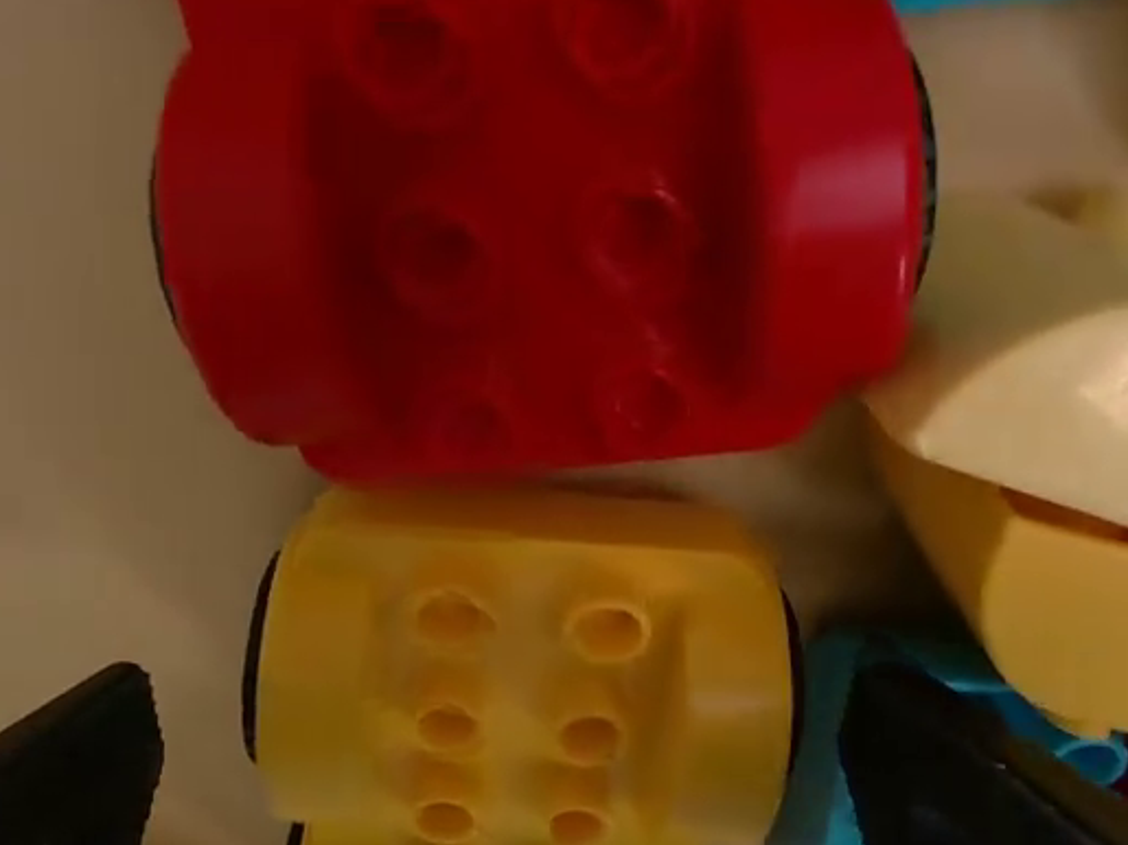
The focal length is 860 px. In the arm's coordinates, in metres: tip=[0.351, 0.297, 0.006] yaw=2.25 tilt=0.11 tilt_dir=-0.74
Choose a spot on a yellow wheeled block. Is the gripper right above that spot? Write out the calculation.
Yellow wheeled block: at (520, 664)
Going straight down, the gripper lands at: (502, 708)
Offset right in the image: about 0.003 m
Offset up in the image: about 0.008 m
Image right, in the arm's axes = (cos(yaw), sin(yaw)) = (cos(2.25), sin(2.25)) = (-0.628, 0.778)
Image up, in the arm's axes = (-sin(yaw), cos(yaw)) = (-0.778, -0.628)
Move = offset right * image right + offset up * image up = 0.003 * (-0.628, 0.778) + 0.008 * (-0.778, -0.628) = (-0.008, -0.003) m
Goal = tip + move = (0.351, 0.297) + (-0.008, -0.003) = (0.343, 0.294) m
Length of the move = sqrt((-0.008)^2 + (-0.003)^2) = 0.009 m
Lined up (within 0.02 m)? 0.009 < 0.02, so yes
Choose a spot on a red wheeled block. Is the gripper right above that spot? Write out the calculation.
Red wheeled block: at (533, 226)
Going straight down, the gripper lands at: (502, 708)
Offset right in the image: about 0.003 m
Offset up in the image: about 0.055 m
Image right, in the arm's axes = (cos(yaw), sin(yaw)) = (cos(2.25), sin(2.25)) = (-0.628, 0.778)
Image up, in the arm's axes = (-sin(yaw), cos(yaw)) = (-0.778, -0.628)
Move = offset right * image right + offset up * image up = 0.003 * (-0.628, 0.778) + 0.055 * (-0.778, -0.628) = (-0.045, -0.032) m
Goal = tip + move = (0.351, 0.297) + (-0.045, -0.032) = (0.306, 0.265) m
Length of the move = sqrt((-0.045)^2 + (-0.032)^2) = 0.055 m
Lined up (within 0.02 m)? 0.055 >= 0.02, so no
